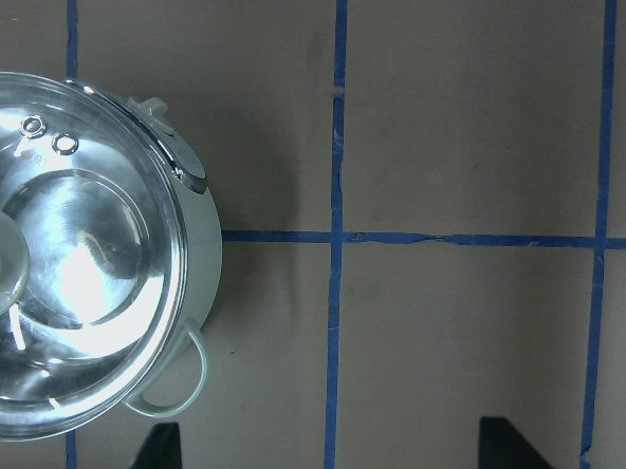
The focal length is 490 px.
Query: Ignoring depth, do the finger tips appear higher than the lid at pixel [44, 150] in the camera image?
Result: no
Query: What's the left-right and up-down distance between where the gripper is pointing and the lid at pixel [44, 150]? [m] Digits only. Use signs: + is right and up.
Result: (-0.190, +0.110)
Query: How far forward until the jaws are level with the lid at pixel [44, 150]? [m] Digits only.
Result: 0.208
